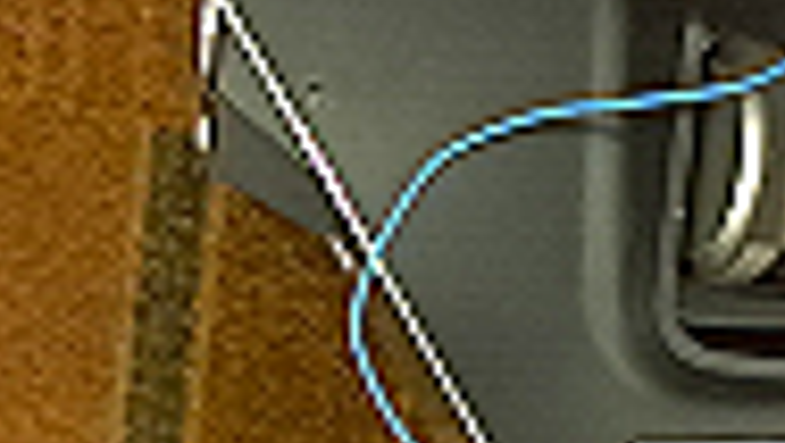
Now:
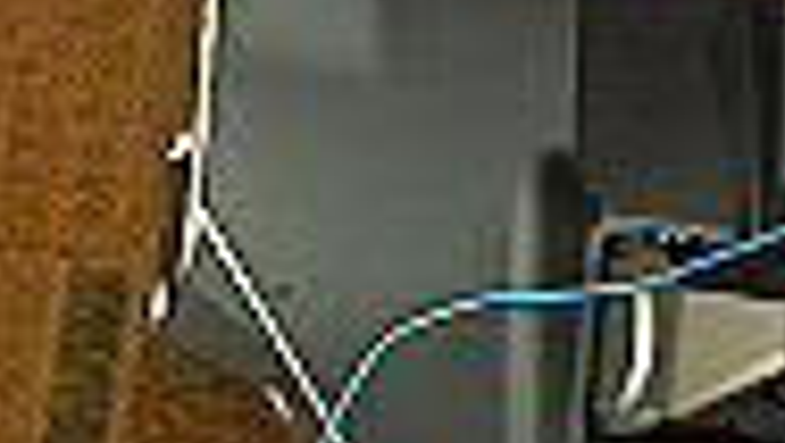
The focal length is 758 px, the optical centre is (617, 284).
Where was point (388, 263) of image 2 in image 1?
[440, 65]
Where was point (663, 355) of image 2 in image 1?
[776, 172]
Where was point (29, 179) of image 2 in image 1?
[110, 30]
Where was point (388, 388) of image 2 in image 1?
[441, 216]
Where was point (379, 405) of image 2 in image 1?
[432, 237]
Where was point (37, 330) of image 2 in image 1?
[126, 188]
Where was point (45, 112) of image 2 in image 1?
out of view
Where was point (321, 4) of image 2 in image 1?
out of view
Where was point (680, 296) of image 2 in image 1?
out of view
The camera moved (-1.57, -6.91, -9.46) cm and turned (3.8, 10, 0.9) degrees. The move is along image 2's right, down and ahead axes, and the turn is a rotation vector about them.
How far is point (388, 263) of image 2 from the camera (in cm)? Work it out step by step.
In image 1: (440, 65)
Lens distortion: small
Corrected for the turn = (440, 65) rotated by (-3.8, -10, -0.9) degrees = (294, 111)
Disparity in y = 111 - 263 = -152 px
Pixels from centre = 111 - 284 = -173 px
Depth = (focal length * move down - pixels from centre * move ahead) / disparity = (758 * (-6.91) - (-173) * (-9.46)) / (-152) = (-5237.78 - 1636.58) / (-152) = -6874.36 / (-152) = 45.2 cm
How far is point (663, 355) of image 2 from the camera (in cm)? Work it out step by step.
In image 1: (776, 172)
Lens distortion: small
Corrected for the turn = (776, 172) rotated by (-3.8, -10, -0.9) degrees = (639, 223)
Disparity in y = 223 - 355 = -132 px
Pixels from centre = 223 - 284 = -61 px
Depth = (focal length * move down - pixels from centre * move ahead) / disparity = (758 * (-6.91) - (-61) * (-9.46)) / (-132) = (-5237.78 - 577.06) / (-132) = -5814.84 / (-132) = 44.1 cm
